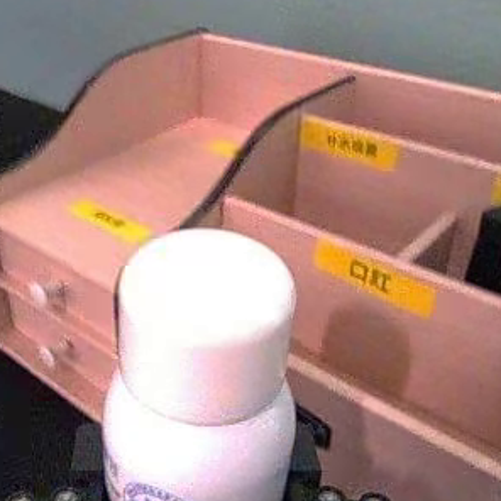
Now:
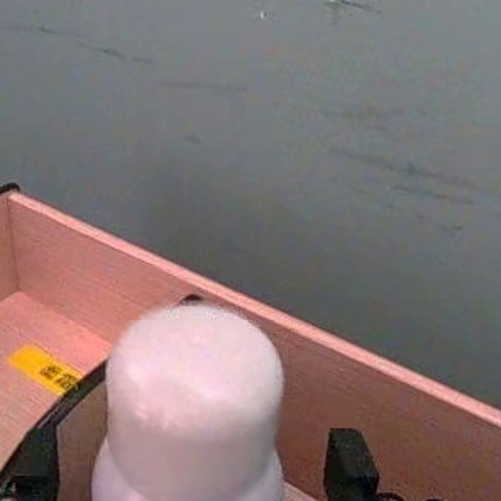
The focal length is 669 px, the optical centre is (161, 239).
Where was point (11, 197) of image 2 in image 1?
[201, 36]
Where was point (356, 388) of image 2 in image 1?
[471, 116]
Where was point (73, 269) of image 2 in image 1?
[251, 83]
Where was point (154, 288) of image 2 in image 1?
[319, 79]
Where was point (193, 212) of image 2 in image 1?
hidden
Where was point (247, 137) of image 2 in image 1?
out of view
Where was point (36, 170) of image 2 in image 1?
hidden
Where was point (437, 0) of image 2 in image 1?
out of view
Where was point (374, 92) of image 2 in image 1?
out of view
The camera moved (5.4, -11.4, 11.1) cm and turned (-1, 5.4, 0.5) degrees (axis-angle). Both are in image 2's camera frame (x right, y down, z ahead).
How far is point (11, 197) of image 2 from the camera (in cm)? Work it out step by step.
Same point in image 1: (201, 36)
Lens distortion: small
Corrected for the turn = (201, 36) rotated by (1, -5.4, -0.5) degrees = (136, 23)
Disparity in y = 23 - 197 = -174 px
Pixels from centre = 23 - 239 = -216 px
Depth = (focal length * move down - pixels from centre * move ahead) / disparity = (669 * (-11.4) - (-216) * 11.1) / (-174) = (-7626.6 - (-2397.6)) / (-174) = -5229 / (-174) = 30.1 cm
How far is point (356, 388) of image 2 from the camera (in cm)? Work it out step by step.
Same point in image 1: (471, 116)
Lens distortion: small
Corrected for the turn = (471, 116) rotated by (1, -5.4, -0.5) degrees = (397, 106)
Disparity in y = 106 - 388 = -282 px
Pixels from centre = 106 - 239 = -133 px
Depth = (focal length * move down - pixels from centre * move ahead) / disparity = (669 * (-11.4) - (-133) * 11.1) / (-282) = (-7626.6 - (-1476.3)) / (-282) = -6150.3 / (-282) = 21.8 cm
